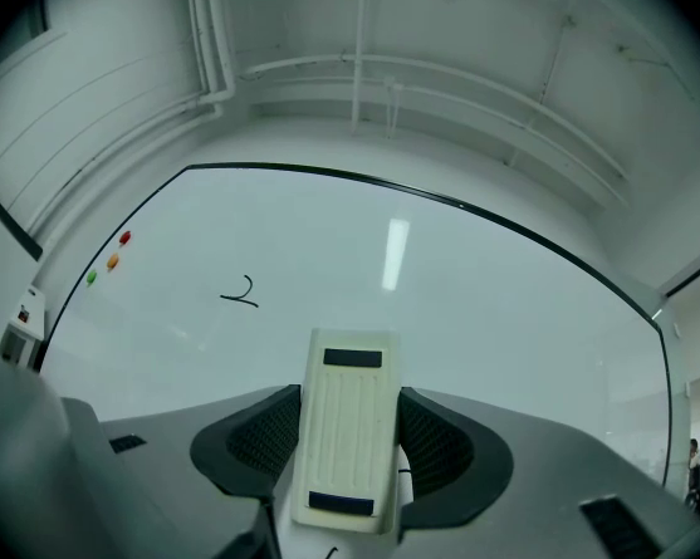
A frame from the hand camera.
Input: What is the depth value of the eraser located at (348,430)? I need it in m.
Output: Roughly 0.08 meters.
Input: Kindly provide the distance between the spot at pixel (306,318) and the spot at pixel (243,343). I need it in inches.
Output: approx 2 inches
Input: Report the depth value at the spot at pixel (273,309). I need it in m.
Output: Roughly 0.15 meters.
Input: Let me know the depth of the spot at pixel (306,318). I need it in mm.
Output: Close to 143 millimeters.
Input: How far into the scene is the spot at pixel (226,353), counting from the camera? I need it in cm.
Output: 13 centimeters or so.
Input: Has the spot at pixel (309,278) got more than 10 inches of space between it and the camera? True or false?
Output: False.
